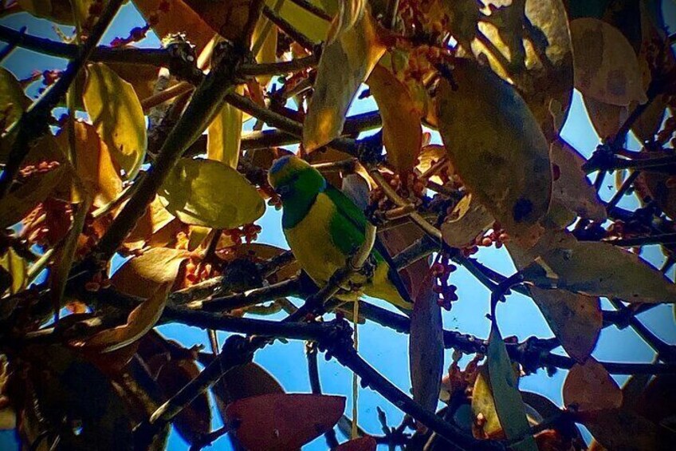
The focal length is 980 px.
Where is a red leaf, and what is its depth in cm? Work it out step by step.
Pixel: (283, 419)
Edge pixels: (229, 424), (343, 409)
Size in pixels = √((343 − 229)² + (424 − 409)²) = 115 px
True size ≈ 5.6 cm
Distance from the camera = focal length × true size ÷ size in pixels = 980 × 5.6 ÷ 115 = 47.7 cm
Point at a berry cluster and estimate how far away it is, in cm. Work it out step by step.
Pixel: (444, 282)
Edge pixels: (441, 254), (447, 310)
Size in pixels = √((447 − 441)² + (310 − 254)²) = 56 px
True size ≈ 2.8 cm
Distance from the camera = focal length × true size ÷ size in pixels = 980 × 2.8 ÷ 56 = 49.0 cm
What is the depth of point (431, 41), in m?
0.400
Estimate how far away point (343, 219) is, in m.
0.656
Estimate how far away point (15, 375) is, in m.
0.449
